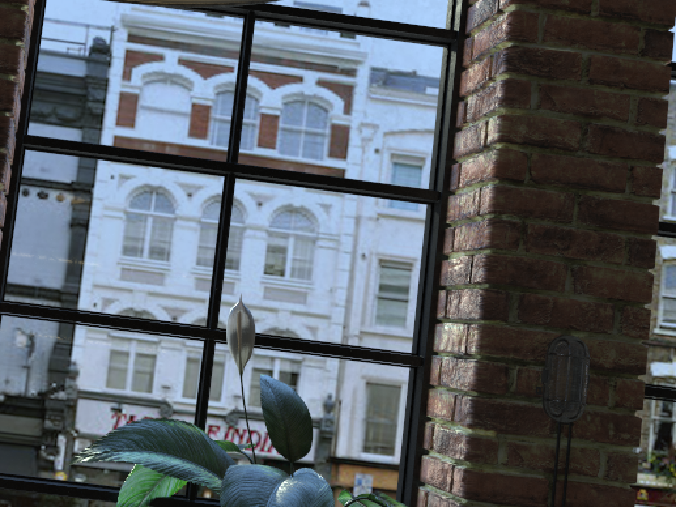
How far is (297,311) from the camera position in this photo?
2.40 metres

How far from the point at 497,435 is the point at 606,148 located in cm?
57

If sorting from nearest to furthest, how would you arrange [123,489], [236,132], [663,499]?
[123,489] < [236,132] < [663,499]

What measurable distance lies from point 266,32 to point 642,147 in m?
0.77

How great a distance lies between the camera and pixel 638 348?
7.40 feet

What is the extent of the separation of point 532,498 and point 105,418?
82 centimetres

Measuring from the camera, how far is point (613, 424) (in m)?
2.23

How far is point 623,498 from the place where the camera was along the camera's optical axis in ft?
7.31

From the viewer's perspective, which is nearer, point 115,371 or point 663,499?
point 115,371

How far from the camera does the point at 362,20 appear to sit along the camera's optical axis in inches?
96.0

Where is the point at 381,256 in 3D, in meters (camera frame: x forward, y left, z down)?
(2.45, -0.09, 0.01)

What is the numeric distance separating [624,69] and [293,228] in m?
0.69

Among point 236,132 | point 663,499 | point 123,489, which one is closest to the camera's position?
point 123,489

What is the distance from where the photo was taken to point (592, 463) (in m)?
2.22

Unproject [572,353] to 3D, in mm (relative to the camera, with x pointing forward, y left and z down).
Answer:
(2162, -405, 175)

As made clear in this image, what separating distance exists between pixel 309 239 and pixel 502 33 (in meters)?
0.55

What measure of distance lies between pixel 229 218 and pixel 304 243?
0.55 feet

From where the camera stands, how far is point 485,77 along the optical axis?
2325mm

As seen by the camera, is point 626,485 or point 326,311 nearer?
point 626,485

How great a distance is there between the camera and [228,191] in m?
2.35

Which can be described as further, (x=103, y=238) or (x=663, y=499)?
(x=663, y=499)

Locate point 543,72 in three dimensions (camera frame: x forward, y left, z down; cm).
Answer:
(225, -37, -34)

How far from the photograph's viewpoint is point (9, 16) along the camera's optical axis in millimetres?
2007
